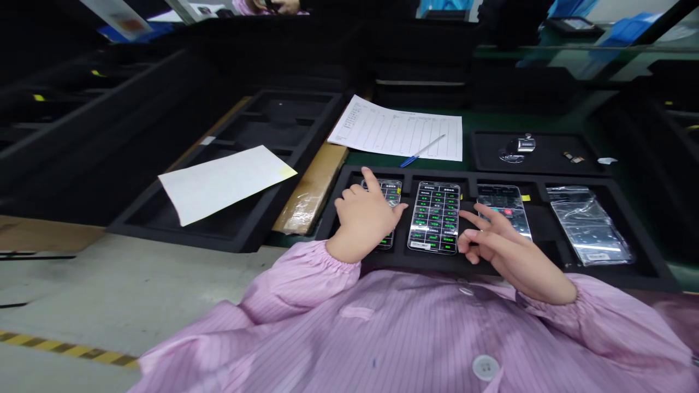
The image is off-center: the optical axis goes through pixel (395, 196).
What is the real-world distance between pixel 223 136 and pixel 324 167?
250 mm

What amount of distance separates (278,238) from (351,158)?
0.801 ft

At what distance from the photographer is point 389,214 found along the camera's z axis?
0.243 metres

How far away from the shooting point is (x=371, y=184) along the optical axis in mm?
261

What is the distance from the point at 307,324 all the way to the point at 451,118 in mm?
567

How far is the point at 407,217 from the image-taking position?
0.954 feet

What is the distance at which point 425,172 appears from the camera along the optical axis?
33.0cm

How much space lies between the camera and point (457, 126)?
0.436 meters

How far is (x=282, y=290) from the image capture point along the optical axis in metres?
0.166

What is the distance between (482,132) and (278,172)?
431 mm

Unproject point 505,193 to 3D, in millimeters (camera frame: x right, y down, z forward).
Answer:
(196, -8, 308)

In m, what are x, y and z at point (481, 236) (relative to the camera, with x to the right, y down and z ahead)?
(0.094, 0.057, 0.188)

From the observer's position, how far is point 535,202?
30.1cm

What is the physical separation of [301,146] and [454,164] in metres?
0.310

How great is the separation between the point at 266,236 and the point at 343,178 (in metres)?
0.177

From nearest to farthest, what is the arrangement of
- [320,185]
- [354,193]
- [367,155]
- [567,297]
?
[567,297], [354,193], [320,185], [367,155]

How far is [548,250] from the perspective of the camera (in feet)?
0.813

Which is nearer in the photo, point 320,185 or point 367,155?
point 320,185

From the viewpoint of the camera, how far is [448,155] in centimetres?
38.2

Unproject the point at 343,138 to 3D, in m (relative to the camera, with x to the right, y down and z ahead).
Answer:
(-0.114, -0.169, 0.381)

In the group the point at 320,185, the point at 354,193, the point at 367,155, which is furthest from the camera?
the point at 367,155

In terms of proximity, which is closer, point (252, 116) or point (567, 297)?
point (567, 297)
